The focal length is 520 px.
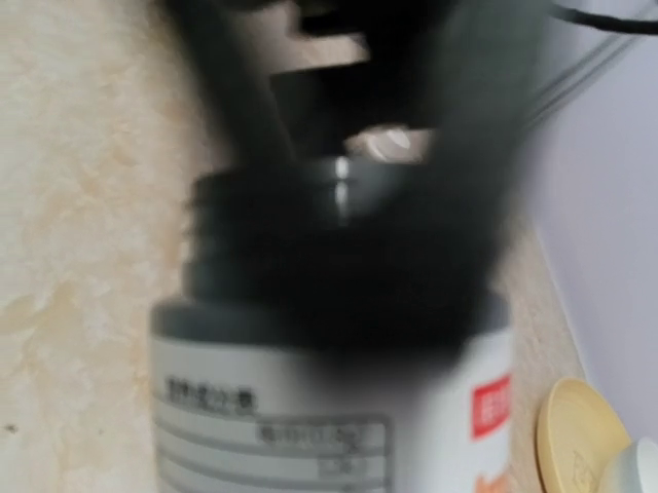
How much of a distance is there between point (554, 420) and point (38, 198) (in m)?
0.48

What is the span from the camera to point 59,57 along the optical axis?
0.33m

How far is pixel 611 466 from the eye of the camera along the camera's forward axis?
434mm

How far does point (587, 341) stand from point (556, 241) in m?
0.16

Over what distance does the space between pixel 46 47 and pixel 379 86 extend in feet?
0.98

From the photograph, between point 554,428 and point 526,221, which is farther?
point 526,221

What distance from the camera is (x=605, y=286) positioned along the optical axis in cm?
64.6

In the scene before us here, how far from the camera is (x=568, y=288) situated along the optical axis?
691 millimetres

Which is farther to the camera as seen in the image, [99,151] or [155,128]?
[155,128]

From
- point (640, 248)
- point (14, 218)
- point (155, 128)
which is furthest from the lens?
point (640, 248)

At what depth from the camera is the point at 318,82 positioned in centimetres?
13.9

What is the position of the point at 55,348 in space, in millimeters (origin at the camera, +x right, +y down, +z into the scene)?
(-128, 48, 231)

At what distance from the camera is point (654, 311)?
0.58 meters

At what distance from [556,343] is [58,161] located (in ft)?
1.79

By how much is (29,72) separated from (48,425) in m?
0.23

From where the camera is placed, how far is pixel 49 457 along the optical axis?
0.667 ft

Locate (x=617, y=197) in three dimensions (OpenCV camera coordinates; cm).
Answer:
(41.0, -6.9, 67.4)

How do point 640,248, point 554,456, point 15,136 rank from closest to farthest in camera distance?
point 15,136 → point 554,456 → point 640,248

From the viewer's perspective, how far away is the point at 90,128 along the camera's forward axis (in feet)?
1.03

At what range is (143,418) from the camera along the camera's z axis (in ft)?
0.79

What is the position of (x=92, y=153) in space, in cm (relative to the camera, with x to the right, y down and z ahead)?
(-14.3, -5.8, 30.6)

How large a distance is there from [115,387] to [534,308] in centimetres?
49.3

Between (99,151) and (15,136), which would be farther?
(99,151)
